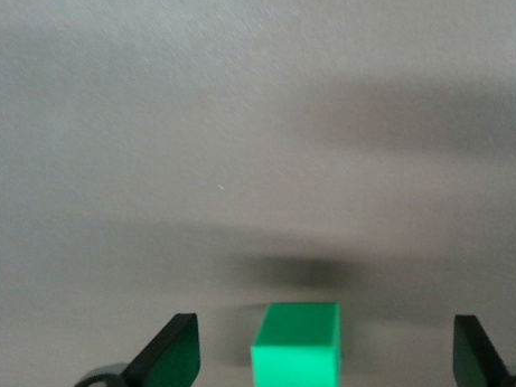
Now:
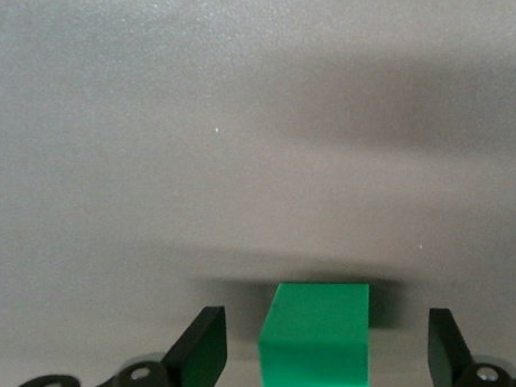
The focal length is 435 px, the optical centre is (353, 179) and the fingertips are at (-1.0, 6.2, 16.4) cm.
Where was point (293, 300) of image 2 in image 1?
[280, 318]
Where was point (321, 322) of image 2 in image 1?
[301, 336]
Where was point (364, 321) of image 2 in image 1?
[334, 335]
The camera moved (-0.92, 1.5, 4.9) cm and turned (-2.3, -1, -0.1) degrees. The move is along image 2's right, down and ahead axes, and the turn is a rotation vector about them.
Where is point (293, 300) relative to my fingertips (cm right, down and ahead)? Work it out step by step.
Same point in image 1: (280, 318)
Lens distortion: small
Corrected for the turn = (280, 318) rotated by (2.3, 1, 0.1) degrees = (288, 299)
Shift in x = 288 - 293 = -5 px, too small to triangulate
Depth by eye: about 15.7 cm
Right of the camera = (x - centre x) * depth / focal length = (293 - 353) * 15.7 / 435 = -2.2 cm
Down from the camera = (y - centre y) * depth / focal length = (300 - 179) * 15.7 / 435 = 4.4 cm
Offset = (right, down, depth) - fingertips = (-2.2, 4.4, 15.7) - (-1.0, 6.2, 16.4) = (-1.2, -1.8, -0.7) cm
If I closed now, would that point be between the fingertips? no
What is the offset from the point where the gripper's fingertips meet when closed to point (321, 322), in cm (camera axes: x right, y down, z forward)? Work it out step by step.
Same point in image 1: (301, 336)
Lens distortion: small
Corrected for the turn = (301, 336) rotated by (2.3, 1, 0.1) degrees = (309, 316)
Shift in x = 309 - 321 = -12 px
Pixels from centre = 309 - 353 = -44 px
Depth = (focal length * move right - pixels from centre * move ahead) / shift = (435 * (-0.92) - (-44) * 4.9) / (-12) = (-400.2 - (-215.6)) / (-12) = -184.6 / (-12) = 15.4 cm
Right of the camera = (x - centre x) * depth / focal length = (321 - 353) * 15.4 / 435 = -1.1 cm
Down from the camera = (y - centre y) * depth / focal length = (322 - 179) * 15.4 / 435 = 5.1 cm
Offset = (right, down, depth) - fingertips = (-1.1, 5.1, 15.4) - (-1.0, 6.2, 16.4) = (-0.1, -1.1, -1.0) cm
If I closed now, would that point be between the fingertips? maybe
